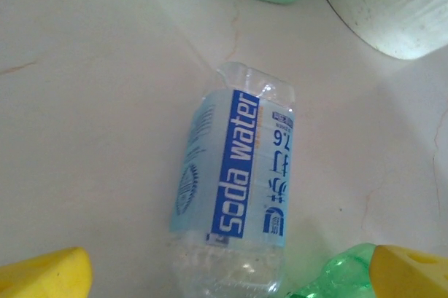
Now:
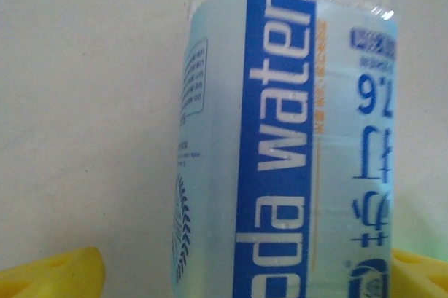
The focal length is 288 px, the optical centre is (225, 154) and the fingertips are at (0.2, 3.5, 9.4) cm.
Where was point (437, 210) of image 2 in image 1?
[328, 233]
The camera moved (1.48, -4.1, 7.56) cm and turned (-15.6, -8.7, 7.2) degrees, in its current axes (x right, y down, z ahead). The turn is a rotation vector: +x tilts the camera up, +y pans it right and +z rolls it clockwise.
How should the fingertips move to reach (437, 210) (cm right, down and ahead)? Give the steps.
Match in image 1: (328, 233)
Lens distortion: small
Corrected for the turn = (328, 233) rotated by (15.6, 8.7, -7.2) degrees = (381, 139)
Parallax in y = 139 - 210 = -71 px
Pixels from centre = 139 - 154 = -15 px
Depth = (focal length * move down - pixels from centre * move ahead) / parallax = (288 * (-4.1) - (-15) * 7.56) / (-71) = (-1180.8 - (-113.4)) / (-71) = -1067.4 / (-71) = 15.0 cm
Right of the camera ~ 11.2 cm
Down from the camera ~ 3.0 cm
Offset = (right, down, depth) - fingertips = (11.2, 3.0, 15.0) - (0.2, 3.5, 9.4) = (11.0, -0.5, 5.6) cm
Would closing now pinch that exact spot? no
